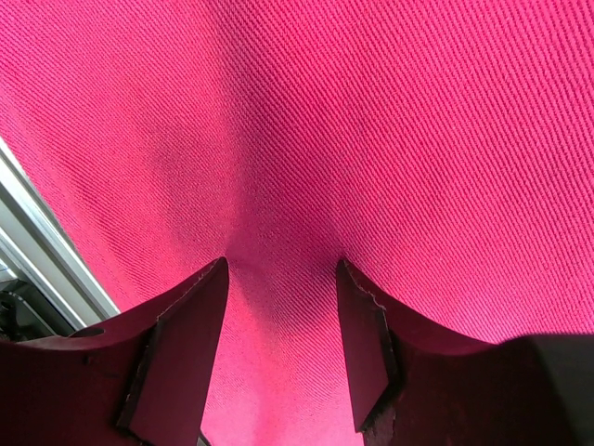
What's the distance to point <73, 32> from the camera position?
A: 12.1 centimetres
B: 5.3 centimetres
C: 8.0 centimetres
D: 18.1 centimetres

A

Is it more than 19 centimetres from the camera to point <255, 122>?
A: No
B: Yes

A

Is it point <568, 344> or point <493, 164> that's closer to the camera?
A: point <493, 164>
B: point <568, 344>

B

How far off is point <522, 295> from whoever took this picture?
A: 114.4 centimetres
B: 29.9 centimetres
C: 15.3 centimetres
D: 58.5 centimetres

C

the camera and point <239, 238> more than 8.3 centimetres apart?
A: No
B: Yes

B

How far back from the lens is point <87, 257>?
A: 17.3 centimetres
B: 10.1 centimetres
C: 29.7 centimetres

A

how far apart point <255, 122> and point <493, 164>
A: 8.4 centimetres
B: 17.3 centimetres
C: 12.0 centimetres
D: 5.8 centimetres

A

